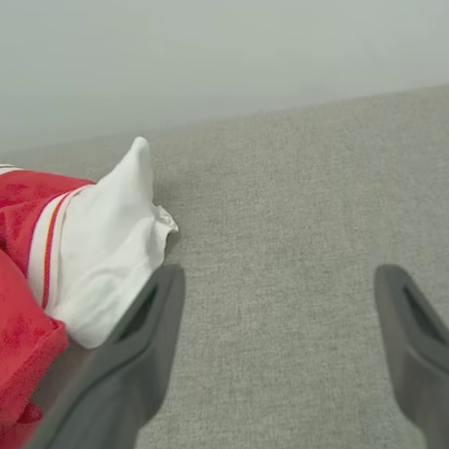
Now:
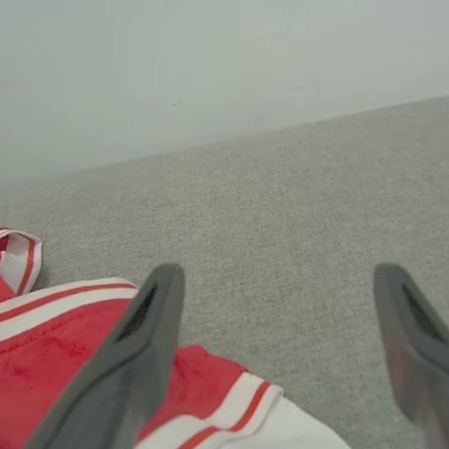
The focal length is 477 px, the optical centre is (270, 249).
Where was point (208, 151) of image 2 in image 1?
[267, 121]
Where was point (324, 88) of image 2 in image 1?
[379, 58]
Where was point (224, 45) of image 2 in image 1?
[284, 11]
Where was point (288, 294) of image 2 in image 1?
[342, 266]
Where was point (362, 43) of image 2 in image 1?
[422, 15]
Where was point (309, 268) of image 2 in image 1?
[362, 245]
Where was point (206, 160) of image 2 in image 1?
[266, 131]
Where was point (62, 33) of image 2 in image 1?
out of view
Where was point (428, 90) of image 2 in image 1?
out of view
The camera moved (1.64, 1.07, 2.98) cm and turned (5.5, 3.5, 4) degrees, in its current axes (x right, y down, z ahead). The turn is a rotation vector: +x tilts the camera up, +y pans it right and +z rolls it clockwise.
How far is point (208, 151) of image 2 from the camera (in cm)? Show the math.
Match in image 1: (267, 121)
Lens distortion: small
Corrected for the turn = (267, 121) rotated by (-5.5, -3.5, -4) degrees = (231, 170)
Parallax in x = 231 - 208 = 23 px
Pixels from centre = 231 - 270 = -39 px
Depth = (focal length · move right - pixels from centre · move ahead) / parallax = (477 · 1.64 - (-39) · 2.98) / 23 = (782.28 - (-116.22)) / 23 = 898.5 / 23 = 39.1 cm
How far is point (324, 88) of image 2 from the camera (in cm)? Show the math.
Match in image 1: (379, 58)
Lens distortion: small
Corrected for the turn = (379, 58) rotated by (-5.5, -3.5, -4) degrees = (334, 105)
Parallax in y = 105 - 88 = 17 px
Pixels from centre = 105 - 249 = -144 px
Depth = (focal length · move down - pixels from centre · move ahead) / parallax = (477 · 1.07 - (-144) · 2.98) / 17 = (510.39 - (-429.12)) / 17 = 939.51 / 17 = 55.3 cm
